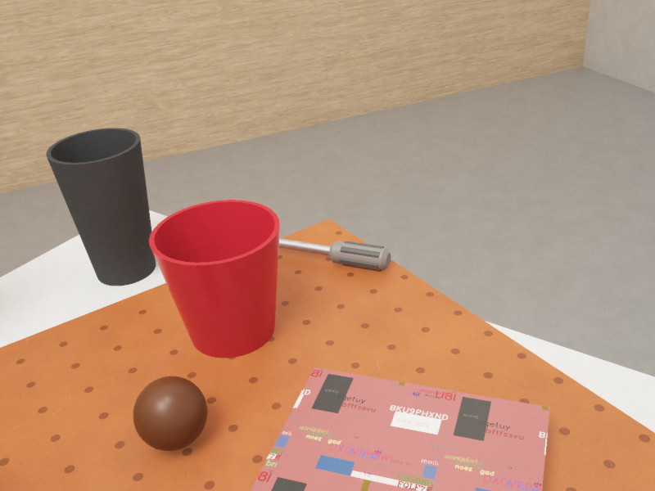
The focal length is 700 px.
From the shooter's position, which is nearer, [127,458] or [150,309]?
[127,458]

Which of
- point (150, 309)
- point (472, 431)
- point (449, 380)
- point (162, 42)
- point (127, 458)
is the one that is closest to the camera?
point (472, 431)

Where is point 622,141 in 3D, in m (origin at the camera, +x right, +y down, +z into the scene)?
(1.119, -0.393, 2.663)

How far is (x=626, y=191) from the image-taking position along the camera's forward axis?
2.32m

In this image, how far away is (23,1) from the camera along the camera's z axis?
2.42 metres

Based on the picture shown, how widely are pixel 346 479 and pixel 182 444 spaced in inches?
3.65

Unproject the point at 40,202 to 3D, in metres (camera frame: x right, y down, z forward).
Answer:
(-1.059, -0.159, 2.592)

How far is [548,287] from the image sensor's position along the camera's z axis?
6.225ft

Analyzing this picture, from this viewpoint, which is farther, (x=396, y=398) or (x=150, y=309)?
(x=150, y=309)

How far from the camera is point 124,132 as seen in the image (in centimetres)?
52.4

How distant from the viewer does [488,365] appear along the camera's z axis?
42.8cm

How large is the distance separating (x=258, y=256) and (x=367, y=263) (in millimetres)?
126

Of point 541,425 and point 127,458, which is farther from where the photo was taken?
point 127,458

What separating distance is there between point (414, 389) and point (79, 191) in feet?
0.88

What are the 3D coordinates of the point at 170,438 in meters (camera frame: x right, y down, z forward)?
(-0.082, 0.101, 0.367)

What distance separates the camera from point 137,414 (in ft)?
1.22

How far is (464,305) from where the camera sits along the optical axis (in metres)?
1.86

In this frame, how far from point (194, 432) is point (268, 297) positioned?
0.330 ft

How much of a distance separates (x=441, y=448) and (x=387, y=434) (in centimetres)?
2.9

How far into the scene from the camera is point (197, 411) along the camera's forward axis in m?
0.37

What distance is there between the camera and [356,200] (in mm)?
2414

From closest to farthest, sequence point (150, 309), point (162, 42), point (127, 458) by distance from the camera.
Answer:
point (127, 458) → point (150, 309) → point (162, 42)

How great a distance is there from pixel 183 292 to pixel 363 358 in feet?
0.39
